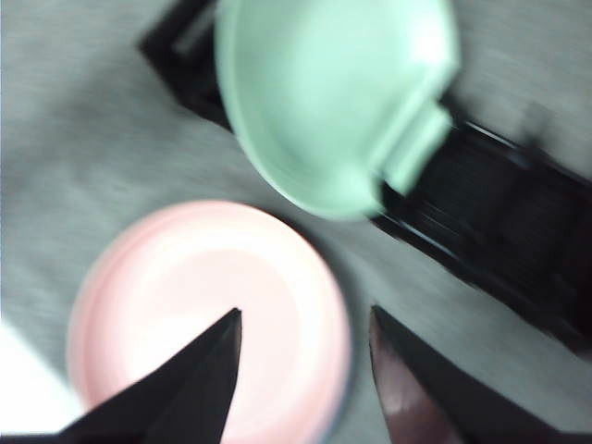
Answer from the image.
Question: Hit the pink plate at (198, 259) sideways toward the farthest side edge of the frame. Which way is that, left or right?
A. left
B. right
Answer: B.

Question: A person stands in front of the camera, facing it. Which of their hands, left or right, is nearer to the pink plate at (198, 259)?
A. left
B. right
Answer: B.

